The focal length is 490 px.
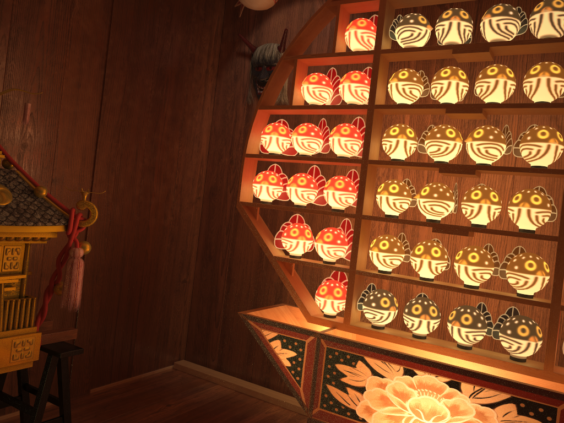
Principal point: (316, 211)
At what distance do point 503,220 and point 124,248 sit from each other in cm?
196

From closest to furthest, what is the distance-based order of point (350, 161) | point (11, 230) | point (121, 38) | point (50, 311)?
1. point (11, 230)
2. point (350, 161)
3. point (50, 311)
4. point (121, 38)

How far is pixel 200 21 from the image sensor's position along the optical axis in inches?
117

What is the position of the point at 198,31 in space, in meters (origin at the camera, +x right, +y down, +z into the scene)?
(-0.72, -1.10, 2.98)

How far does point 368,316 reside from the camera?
1894 millimetres

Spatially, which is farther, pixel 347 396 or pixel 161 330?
pixel 161 330

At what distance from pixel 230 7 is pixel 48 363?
7.68ft

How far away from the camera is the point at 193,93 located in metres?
2.99

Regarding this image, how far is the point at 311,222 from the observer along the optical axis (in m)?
2.76

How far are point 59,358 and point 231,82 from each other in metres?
1.90

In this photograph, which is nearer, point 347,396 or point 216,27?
point 347,396

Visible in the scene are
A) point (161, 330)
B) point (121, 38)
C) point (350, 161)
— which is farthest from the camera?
point (161, 330)

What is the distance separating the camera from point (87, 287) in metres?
2.47

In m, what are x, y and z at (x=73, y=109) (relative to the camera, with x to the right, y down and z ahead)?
(-1.16, -0.49, 2.32)

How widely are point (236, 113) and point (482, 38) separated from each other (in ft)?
4.95

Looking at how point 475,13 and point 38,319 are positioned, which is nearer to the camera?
point 38,319

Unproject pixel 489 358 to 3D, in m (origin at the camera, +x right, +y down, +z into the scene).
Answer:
(0.59, 0.51, 1.67)

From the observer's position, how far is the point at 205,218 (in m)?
3.14

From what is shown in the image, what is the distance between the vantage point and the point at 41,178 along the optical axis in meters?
2.22

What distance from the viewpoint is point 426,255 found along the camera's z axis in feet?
5.84

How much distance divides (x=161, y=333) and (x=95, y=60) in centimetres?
159

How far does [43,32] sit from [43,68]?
154 mm

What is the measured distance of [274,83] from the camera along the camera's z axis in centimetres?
221
